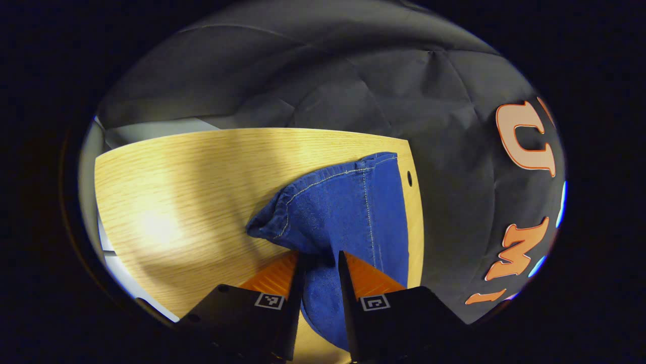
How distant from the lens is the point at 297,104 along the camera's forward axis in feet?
2.10

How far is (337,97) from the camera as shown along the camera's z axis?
59.0 centimetres

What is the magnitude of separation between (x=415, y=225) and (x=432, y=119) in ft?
1.64

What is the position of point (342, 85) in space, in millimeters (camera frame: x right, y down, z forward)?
(80, -463, 539)

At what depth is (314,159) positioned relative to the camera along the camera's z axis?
0.18 metres

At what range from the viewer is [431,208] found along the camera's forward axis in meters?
0.64

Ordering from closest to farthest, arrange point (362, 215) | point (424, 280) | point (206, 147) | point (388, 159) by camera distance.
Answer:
point (206, 147), point (362, 215), point (388, 159), point (424, 280)

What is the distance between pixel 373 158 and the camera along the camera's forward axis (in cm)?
27.6

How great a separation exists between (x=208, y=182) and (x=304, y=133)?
0.12 metres

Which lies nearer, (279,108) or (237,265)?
(237,265)

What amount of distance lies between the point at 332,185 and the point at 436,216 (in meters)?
0.70

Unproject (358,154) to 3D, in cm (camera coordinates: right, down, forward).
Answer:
(5.7, -5.7, 25.8)

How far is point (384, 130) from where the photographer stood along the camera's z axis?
0.66 meters

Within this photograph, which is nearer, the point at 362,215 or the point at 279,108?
the point at 362,215

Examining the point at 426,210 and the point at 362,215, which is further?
the point at 426,210

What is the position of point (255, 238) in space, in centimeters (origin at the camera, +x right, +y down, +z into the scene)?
(-5.5, 4.9, 11.6)

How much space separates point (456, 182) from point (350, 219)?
61.3 cm

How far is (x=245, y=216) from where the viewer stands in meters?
0.12

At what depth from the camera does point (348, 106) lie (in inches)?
24.21

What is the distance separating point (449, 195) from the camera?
54.7cm

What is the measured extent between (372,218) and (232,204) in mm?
212

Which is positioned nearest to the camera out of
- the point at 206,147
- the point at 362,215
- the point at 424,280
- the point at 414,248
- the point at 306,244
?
the point at 206,147

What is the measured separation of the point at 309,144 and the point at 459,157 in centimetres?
65.2
